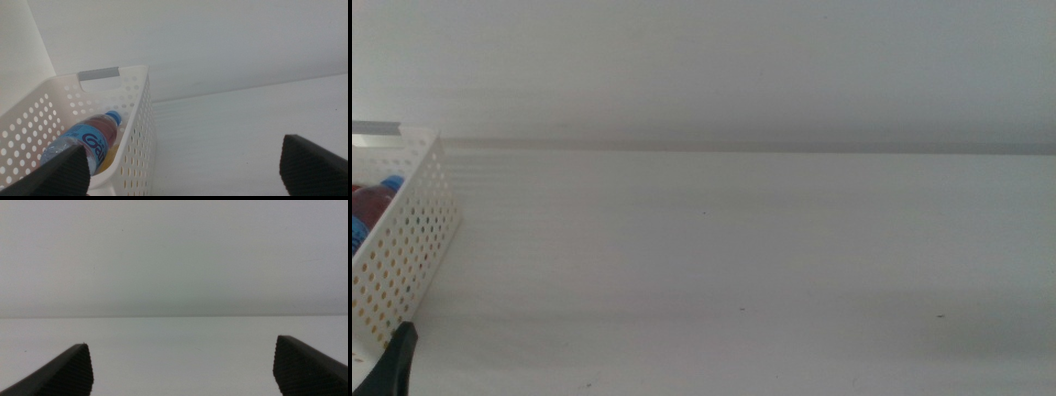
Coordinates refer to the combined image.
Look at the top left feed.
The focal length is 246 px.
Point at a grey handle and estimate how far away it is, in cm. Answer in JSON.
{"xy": [99, 73], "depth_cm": 42.7}
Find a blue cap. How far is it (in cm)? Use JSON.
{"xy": [114, 116], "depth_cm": 43.4}
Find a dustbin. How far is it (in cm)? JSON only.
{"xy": [136, 108], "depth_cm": 27.1}
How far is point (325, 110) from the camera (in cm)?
44.3
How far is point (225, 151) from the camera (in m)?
0.39
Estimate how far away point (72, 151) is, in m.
0.10
